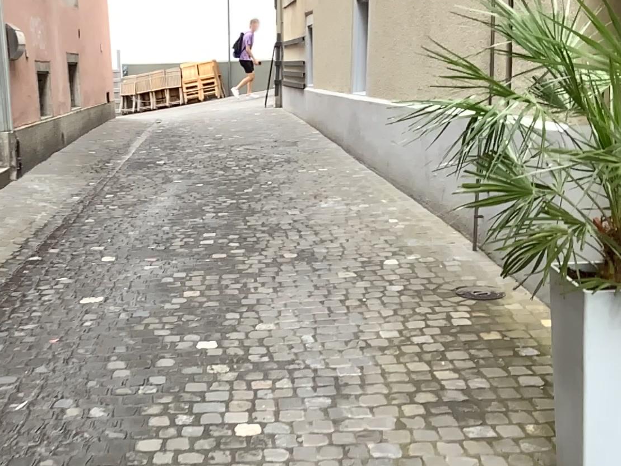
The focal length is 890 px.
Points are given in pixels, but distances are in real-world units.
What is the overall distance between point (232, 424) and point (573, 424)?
4.03 feet

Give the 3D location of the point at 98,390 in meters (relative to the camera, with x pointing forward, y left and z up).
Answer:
(3.57, 0.87, -0.64)

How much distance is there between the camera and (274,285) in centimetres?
498

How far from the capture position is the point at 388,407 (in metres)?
3.39

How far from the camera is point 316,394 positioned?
138 inches

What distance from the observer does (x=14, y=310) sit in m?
4.69

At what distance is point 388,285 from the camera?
4957mm

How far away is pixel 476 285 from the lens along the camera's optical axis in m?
4.99

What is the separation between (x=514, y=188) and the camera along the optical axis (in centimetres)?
250

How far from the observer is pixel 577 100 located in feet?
7.79

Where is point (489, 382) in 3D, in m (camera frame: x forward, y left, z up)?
(3.62, -0.71, -0.59)

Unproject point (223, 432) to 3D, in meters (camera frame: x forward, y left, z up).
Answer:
(3.19, 0.31, -0.72)

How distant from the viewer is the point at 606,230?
2267mm
